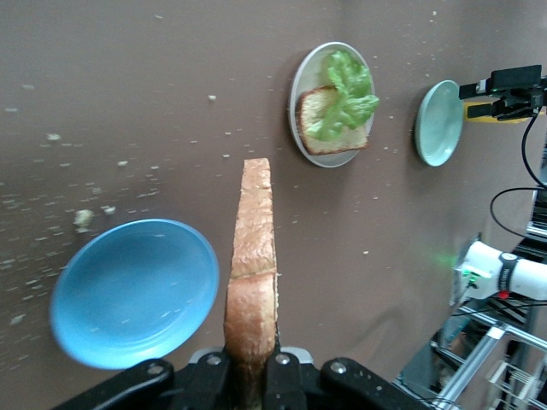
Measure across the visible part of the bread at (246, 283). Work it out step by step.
Real size: about 1.9 cm
Endpoints: (228, 283), (276, 285)
Apparent size = sqrt((276 - 228)^2 + (285 - 283)^2) = 48 px
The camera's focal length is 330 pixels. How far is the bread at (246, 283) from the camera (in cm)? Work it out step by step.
Depth = focal length * real size / apparent size = 330 * 1.9 / 48 = 13.1 cm
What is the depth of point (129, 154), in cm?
38.8
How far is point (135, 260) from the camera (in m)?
0.414
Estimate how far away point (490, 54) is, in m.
0.906
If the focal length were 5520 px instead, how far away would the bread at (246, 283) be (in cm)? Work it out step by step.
Depth = focal length * real size / apparent size = 5520 * 1.9 / 48 = 218.5 cm
